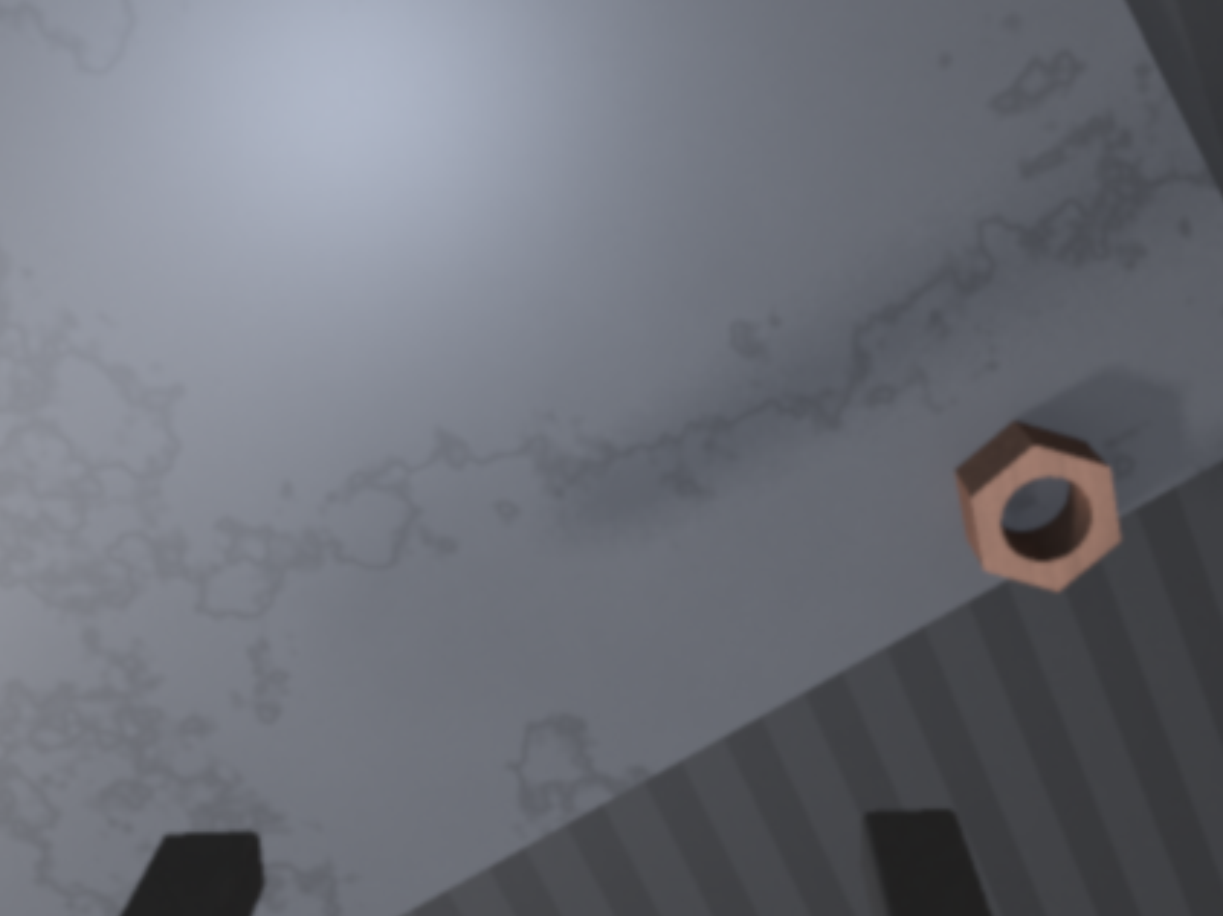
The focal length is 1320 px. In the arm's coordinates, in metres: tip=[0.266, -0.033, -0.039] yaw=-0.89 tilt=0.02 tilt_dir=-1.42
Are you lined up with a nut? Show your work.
Nut: pixel (1059, 534)
Going straight down, the gripper lands at: (576, 675)
Gap right in the image: about 0.058 m
Gap up in the image: about 0.019 m
Image right, in the arm's axes = (cos(yaw), sin(yaw)) = (cos(-0.89), sin(-0.89)) = (0.629, -0.777)
Image up, in the arm's axes = (-sin(yaw), cos(yaw)) = (0.777, 0.629)
Move = gap right * image right + gap up * image up = 0.058 * (0.629, -0.777) + 0.019 * (0.777, 0.629) = (0.051, -0.033) m
New position = tip + move = (0.266, -0.033) + (0.051, -0.033) = (0.317, -0.066) m
Distance to move = sqrt(0.051^2 + (-0.033)^2) = 0.061 m
Lined up (within 0.02 m)? 0.061 >= 0.02, so no
